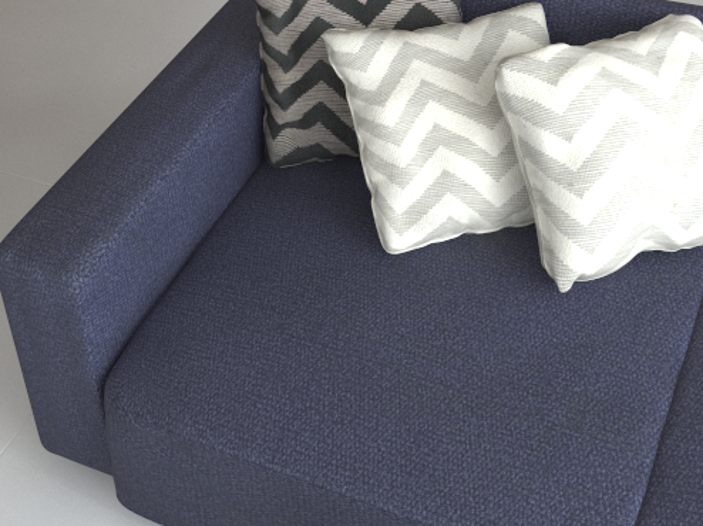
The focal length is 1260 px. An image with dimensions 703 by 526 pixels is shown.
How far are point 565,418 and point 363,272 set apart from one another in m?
0.42

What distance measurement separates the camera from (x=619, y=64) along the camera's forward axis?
210 centimetres

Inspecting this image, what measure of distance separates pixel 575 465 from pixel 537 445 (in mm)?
59

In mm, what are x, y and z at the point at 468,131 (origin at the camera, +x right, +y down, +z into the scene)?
(200, -224, 2163)

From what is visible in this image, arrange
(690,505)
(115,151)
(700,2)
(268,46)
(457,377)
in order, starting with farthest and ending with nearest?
(700,2), (268,46), (115,151), (457,377), (690,505)

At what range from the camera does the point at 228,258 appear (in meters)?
2.23

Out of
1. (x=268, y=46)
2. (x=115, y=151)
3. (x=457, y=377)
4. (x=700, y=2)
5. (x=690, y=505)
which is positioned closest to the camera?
(x=690, y=505)

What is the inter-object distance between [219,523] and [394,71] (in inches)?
31.6

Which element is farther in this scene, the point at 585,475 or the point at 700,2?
the point at 700,2

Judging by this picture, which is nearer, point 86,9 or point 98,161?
point 98,161

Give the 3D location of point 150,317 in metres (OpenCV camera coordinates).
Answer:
(-0.34, 0.09, 2.14)

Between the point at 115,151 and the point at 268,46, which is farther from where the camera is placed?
the point at 268,46

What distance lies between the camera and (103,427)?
215 centimetres

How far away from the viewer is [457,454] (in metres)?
1.91

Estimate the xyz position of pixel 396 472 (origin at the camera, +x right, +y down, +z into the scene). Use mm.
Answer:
(61, 297, 1892)

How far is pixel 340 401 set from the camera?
1.98m

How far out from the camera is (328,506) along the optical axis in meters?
1.91

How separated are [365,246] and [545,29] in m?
0.51

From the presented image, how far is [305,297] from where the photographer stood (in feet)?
6.98

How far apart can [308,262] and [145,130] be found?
1.20 feet

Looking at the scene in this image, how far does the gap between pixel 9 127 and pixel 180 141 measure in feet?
3.53

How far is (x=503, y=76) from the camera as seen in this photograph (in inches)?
81.6

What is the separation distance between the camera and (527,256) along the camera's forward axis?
2193 mm
